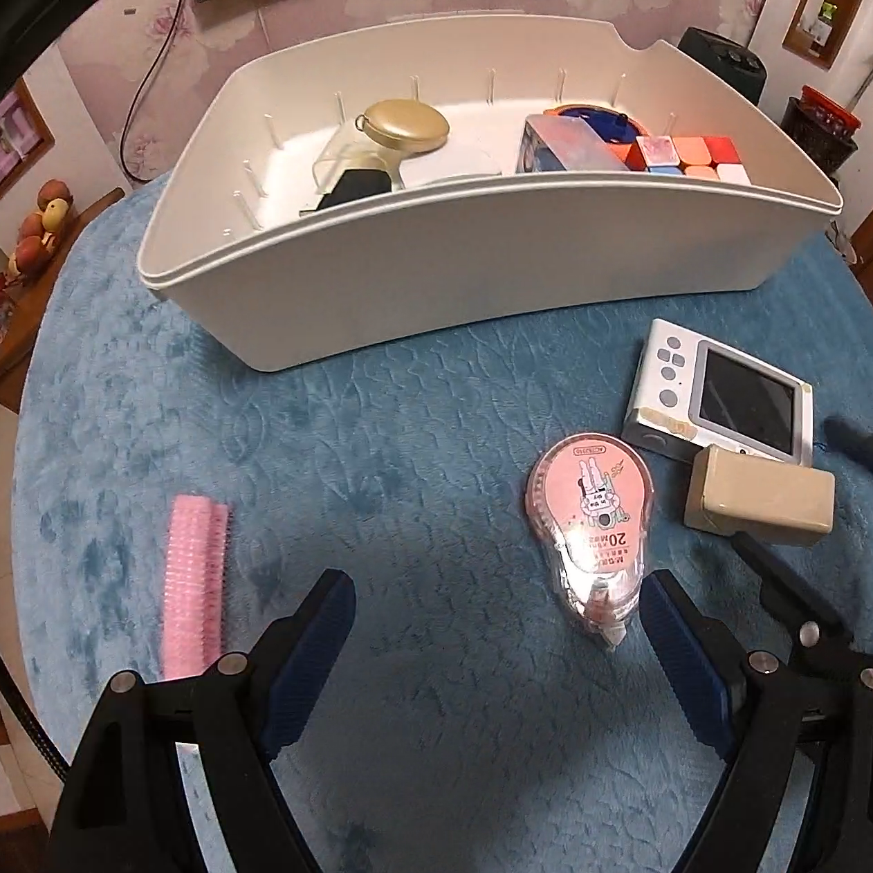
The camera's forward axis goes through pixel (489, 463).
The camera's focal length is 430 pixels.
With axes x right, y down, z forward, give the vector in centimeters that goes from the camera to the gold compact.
(-4.9, -19.0, 18.3)
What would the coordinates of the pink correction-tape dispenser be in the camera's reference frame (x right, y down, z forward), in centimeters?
(3.5, 2.0, 14.5)
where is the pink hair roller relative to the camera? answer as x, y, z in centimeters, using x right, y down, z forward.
(-11.2, 4.5, 12.7)
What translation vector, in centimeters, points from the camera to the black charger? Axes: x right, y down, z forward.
(-7.0, -14.7, 18.5)
